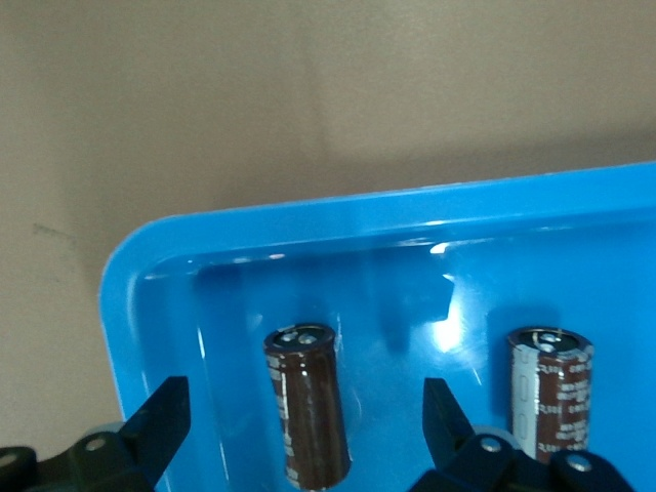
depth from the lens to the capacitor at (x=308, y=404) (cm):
15.1
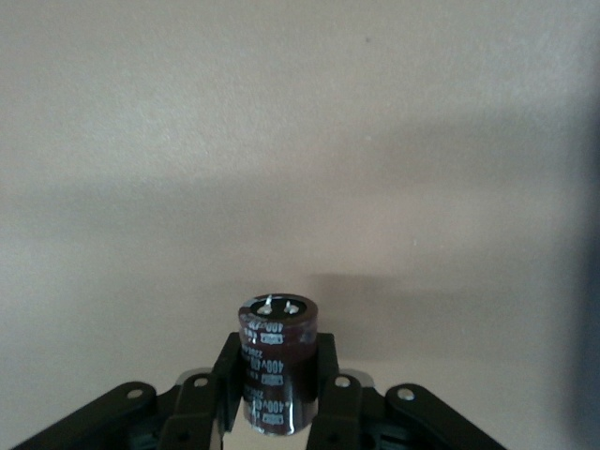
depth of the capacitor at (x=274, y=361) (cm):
12.2
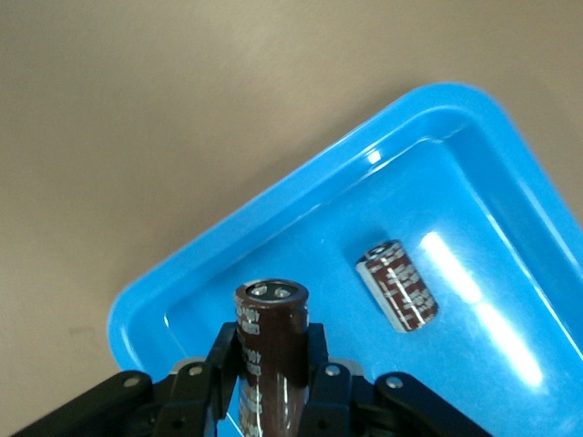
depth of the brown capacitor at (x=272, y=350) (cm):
13.3
